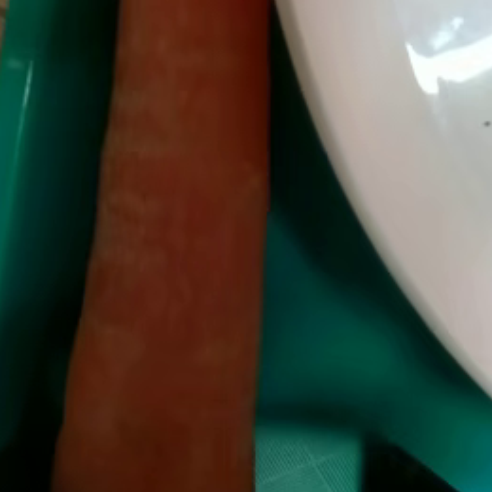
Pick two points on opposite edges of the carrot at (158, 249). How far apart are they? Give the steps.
Real size ~ 2.0 cm
Opposite edges: (94, 245), (262, 257)
Size in pixels = sqrt((262 - 94)**2 + (257 - 245)**2) = 168 px
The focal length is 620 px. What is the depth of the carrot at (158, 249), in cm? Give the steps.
Distance from the camera = focal length * real size / size in pixels = 620 * 2.0 / 168 = 7.4 cm
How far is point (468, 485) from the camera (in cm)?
9.8
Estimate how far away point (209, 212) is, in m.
0.070
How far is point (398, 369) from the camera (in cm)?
9.5
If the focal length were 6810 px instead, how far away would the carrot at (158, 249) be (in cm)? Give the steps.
Distance from the camera = focal length * real size / size in pixels = 6810 * 2.0 / 168 = 81.1 cm
